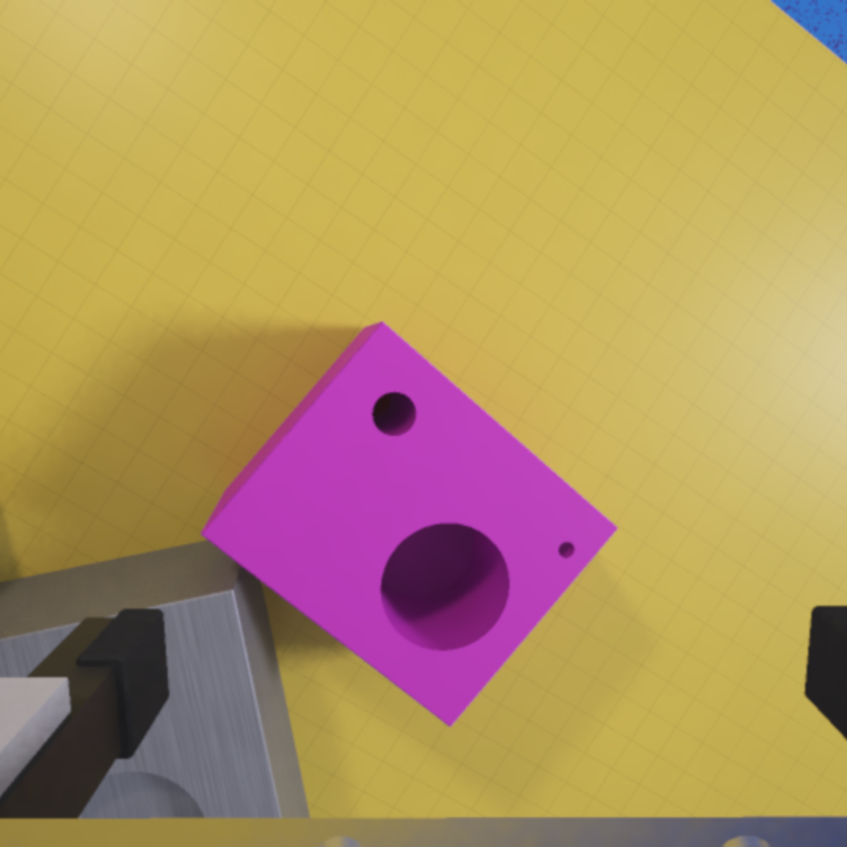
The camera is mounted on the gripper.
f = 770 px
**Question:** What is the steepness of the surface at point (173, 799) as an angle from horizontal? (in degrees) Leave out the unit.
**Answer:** 0

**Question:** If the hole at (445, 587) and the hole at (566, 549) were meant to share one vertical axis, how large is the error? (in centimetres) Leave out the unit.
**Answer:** 4

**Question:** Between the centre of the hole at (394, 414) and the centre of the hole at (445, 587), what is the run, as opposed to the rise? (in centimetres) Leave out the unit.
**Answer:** 5

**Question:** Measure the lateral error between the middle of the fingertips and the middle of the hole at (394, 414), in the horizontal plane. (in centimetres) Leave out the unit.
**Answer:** 3

